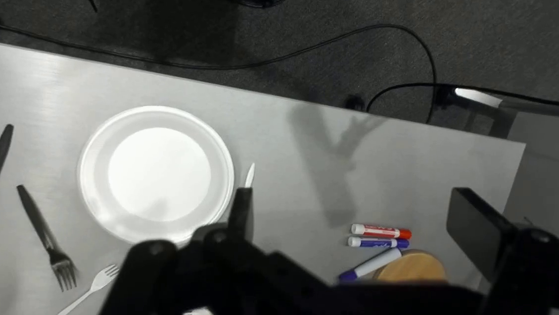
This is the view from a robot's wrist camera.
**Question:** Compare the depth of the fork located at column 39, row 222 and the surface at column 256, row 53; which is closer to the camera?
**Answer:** the fork located at column 39, row 222

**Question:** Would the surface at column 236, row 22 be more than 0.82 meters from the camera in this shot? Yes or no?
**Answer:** yes

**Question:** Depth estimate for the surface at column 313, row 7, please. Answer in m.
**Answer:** about 1.29 meters

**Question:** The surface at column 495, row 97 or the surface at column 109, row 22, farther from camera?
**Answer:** the surface at column 495, row 97

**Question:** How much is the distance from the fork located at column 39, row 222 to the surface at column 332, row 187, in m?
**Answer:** about 0.46 meters

